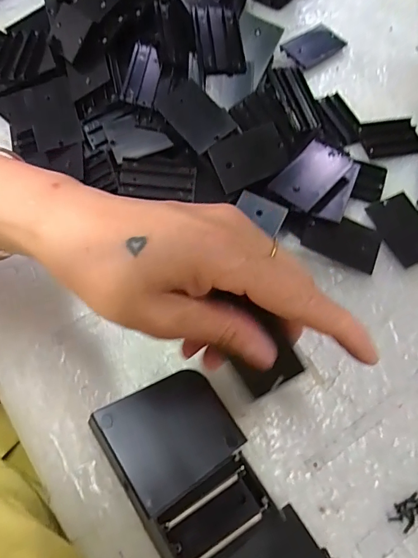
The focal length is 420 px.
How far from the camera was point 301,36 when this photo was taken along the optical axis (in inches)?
15.68

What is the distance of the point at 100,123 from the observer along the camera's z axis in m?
0.33

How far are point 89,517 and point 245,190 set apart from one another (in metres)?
0.23

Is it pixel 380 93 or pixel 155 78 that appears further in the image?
pixel 380 93

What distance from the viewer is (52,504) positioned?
245 millimetres

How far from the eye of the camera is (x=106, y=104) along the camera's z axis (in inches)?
12.86

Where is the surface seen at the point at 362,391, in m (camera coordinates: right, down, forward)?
(0.099, 0.072, 0.273)

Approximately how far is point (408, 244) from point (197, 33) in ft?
0.75

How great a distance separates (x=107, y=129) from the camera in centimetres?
33.1

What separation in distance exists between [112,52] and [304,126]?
16.7 cm

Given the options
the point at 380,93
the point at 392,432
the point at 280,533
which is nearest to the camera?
the point at 280,533

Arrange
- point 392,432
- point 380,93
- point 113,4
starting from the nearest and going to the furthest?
point 392,432 → point 113,4 → point 380,93

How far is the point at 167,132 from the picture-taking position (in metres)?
0.32

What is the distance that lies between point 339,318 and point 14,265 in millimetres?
232

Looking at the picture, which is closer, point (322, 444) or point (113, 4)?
point (322, 444)

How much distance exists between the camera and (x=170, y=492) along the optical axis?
236mm

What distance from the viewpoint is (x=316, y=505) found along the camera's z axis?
24.8 cm

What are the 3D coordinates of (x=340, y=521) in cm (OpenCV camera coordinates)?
(7.6, 14.0, 24.4)

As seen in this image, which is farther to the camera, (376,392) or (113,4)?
(113,4)

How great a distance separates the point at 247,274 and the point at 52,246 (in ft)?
0.27

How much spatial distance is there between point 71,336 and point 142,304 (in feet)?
0.44

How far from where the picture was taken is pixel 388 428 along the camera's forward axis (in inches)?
10.41

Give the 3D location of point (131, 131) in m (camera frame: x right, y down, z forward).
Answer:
(-0.059, -0.113, 0.324)
